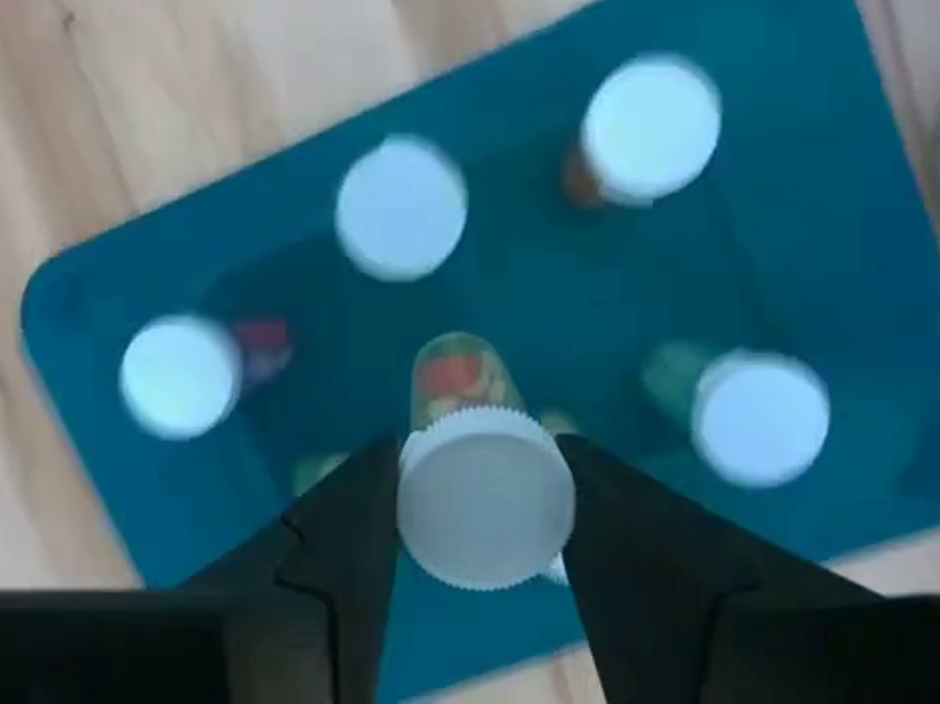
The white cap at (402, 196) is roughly 1.1 inches across.
